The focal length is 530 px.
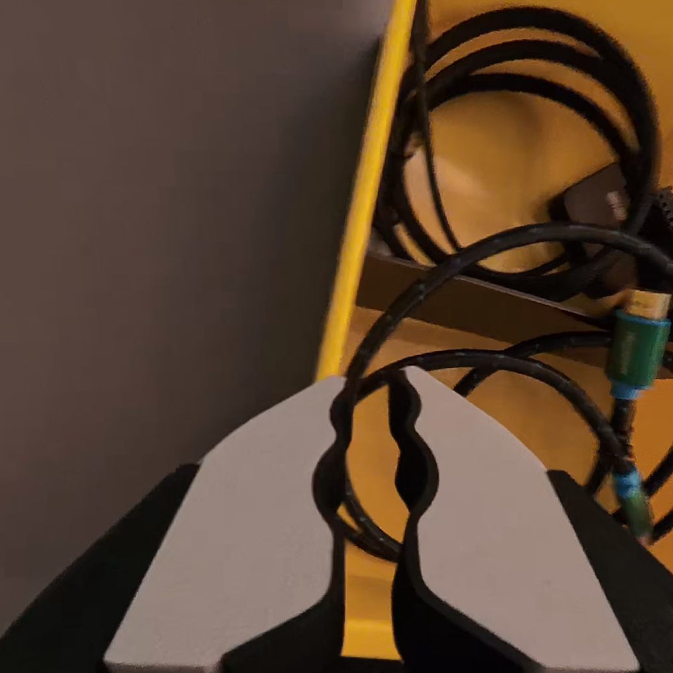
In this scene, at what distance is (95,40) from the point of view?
0.255m

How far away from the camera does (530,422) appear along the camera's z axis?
27.3 centimetres

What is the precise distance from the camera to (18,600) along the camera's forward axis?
21.9 centimetres

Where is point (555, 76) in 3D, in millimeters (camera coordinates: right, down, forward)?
(111, -126, 277)

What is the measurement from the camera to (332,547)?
0.245ft

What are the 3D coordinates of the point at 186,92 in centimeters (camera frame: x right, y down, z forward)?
(-6.4, -10.4, 26.0)

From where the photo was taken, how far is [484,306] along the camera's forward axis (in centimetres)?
22.3

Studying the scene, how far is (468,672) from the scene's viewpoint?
6.1 centimetres

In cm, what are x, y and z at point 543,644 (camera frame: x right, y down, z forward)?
(2.6, 3.8, 5.9)

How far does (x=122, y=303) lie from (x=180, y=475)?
0.550 feet

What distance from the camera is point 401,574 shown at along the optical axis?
0.235ft

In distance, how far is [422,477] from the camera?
93 millimetres

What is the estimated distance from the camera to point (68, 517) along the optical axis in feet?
0.745
